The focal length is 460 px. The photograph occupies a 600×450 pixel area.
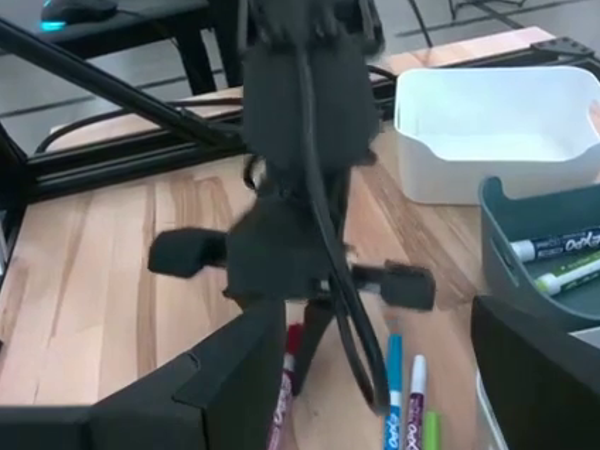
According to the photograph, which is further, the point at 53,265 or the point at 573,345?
the point at 53,265

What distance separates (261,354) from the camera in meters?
0.083

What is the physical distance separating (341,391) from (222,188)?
27.0 cm

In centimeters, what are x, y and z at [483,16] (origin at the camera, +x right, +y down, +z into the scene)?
(120.8, -137.5, 294.6)

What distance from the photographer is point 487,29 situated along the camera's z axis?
9.141ft

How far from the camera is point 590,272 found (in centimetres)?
34.4

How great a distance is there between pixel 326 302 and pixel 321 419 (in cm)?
8.9

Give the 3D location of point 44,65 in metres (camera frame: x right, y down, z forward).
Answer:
(-0.238, -0.149, 0.449)

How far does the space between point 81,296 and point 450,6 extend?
329.9 centimetres

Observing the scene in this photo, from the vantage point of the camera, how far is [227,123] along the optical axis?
573 mm

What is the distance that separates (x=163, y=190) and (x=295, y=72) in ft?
1.144

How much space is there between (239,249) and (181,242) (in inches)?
3.10

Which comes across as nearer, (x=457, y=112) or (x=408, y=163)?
(x=408, y=163)

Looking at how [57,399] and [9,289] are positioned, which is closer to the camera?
[57,399]

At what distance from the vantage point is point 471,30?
9.161ft

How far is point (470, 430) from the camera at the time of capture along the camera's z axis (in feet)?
0.926

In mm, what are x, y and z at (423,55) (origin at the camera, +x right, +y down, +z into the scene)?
(189, -257, 689)

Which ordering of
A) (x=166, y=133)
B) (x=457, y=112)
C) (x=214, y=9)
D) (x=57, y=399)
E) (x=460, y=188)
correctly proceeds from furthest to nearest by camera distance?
(x=214, y=9), (x=166, y=133), (x=457, y=112), (x=460, y=188), (x=57, y=399)

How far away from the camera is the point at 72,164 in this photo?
55.5 centimetres

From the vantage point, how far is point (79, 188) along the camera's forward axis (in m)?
0.533

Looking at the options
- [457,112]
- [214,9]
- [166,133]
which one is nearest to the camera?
[457,112]

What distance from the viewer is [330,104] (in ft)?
0.683

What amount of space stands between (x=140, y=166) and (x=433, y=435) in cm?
41.8
